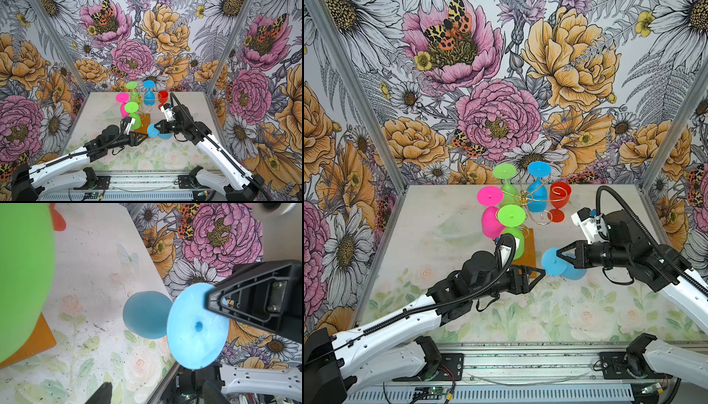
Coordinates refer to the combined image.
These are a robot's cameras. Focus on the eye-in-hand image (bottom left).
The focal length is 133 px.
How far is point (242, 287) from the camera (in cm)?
12.4
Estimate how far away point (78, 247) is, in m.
0.372
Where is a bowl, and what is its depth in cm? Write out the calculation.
Position in the image: (145, 315)
Edge pixels: (141, 336), (151, 291)
Span in pixels = √((151 - 141)² + (336 - 291)²) = 46 px
Physical span ≈ 7.1 cm
Distance = focal length × physical span / span in pixels = 133 × 7.1 / 46 = 20.5 cm
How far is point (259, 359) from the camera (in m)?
0.606
